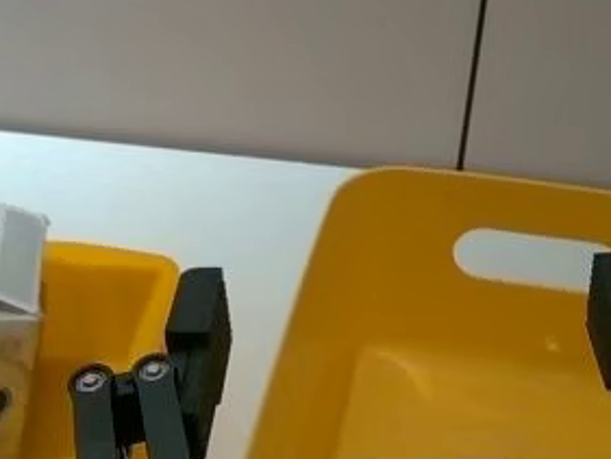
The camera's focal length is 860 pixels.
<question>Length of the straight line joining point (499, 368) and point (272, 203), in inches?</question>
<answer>Straight line: 7.2 in.</answer>
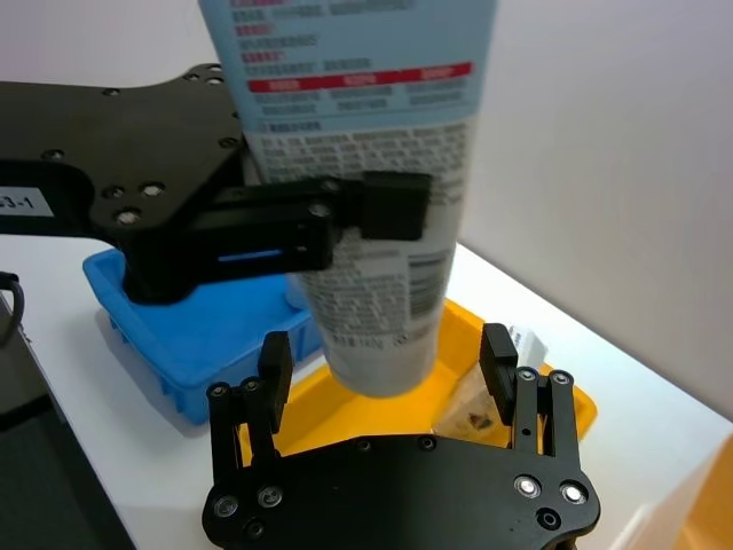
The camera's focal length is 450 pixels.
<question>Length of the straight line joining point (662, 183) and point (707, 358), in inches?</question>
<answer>Straight line: 7.6 in.</answer>
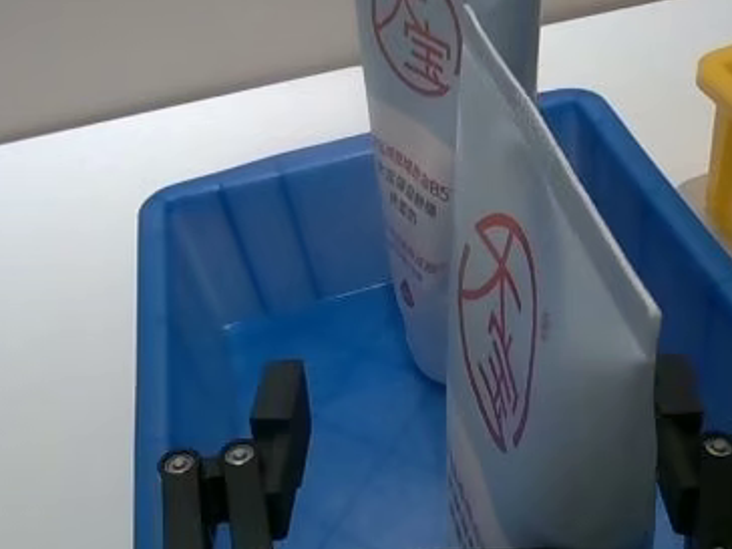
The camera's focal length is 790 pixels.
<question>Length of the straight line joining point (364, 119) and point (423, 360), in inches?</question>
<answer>Straight line: 6.9 in.</answer>
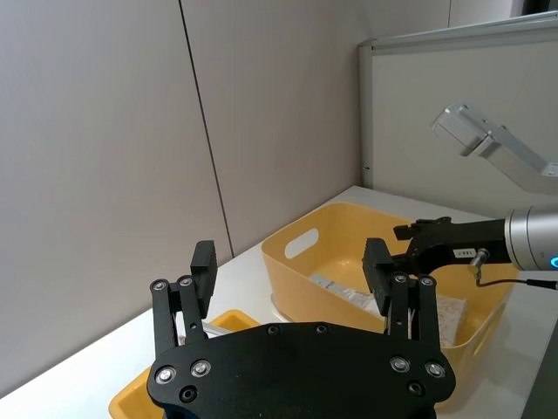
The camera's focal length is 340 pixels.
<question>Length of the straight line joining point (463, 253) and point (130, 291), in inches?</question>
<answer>Straight line: 18.7 in.</answer>
